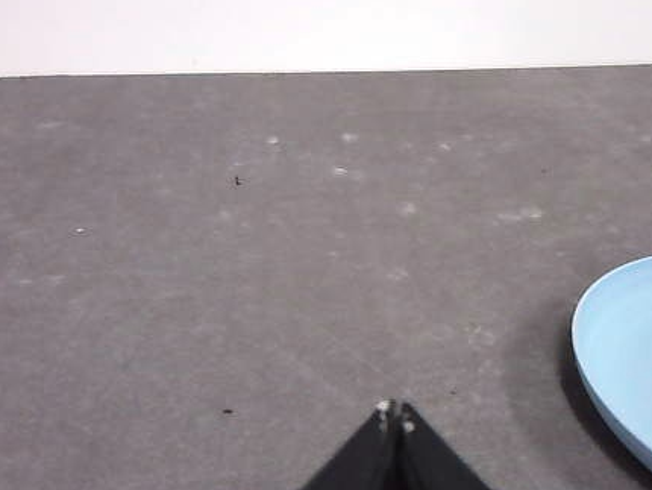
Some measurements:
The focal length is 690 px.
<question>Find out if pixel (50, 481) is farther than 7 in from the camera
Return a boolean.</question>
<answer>True</answer>
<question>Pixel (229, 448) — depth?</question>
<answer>11.3 in or so.</answer>
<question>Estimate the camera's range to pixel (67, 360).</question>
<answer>Its depth is about 13.4 in.</answer>
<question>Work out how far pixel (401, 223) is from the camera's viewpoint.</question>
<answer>Estimated at 18.1 in.</answer>
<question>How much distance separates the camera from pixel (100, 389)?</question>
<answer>12.6 in.</answer>
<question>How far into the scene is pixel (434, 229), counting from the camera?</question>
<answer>About 17.8 in.</answer>
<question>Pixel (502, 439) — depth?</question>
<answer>Somewhere near 11.2 in.</answer>
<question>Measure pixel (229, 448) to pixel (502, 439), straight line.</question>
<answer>Approximately 4.5 in.</answer>
